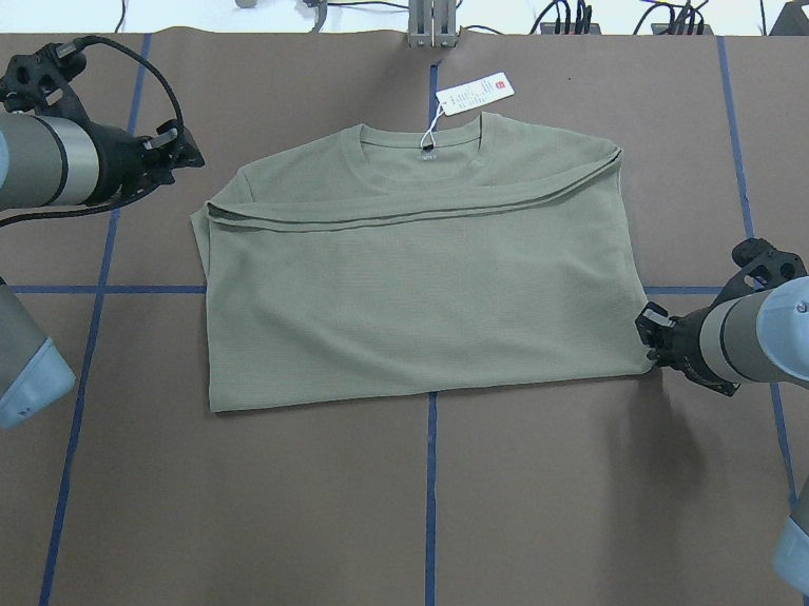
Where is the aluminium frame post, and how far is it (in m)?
(431, 23), 0.992 m
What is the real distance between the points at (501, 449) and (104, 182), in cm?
47.8
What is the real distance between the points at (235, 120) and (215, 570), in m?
0.586
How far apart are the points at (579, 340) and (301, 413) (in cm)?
33.5
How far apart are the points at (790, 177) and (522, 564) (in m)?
0.616
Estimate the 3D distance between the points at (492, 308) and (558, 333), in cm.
8.4
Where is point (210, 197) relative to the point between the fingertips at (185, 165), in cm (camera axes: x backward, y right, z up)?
-10.6, -0.6, -1.0
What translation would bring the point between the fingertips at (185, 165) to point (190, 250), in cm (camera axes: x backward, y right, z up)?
-8.6, -2.5, -8.0
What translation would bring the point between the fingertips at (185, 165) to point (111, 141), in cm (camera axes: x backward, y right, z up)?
16.5, -0.7, -2.6
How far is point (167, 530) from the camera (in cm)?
79.1
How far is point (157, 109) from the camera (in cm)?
98.3
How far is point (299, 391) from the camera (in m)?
0.841
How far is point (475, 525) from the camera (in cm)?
79.8
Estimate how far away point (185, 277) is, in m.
0.898
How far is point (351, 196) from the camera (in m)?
0.934
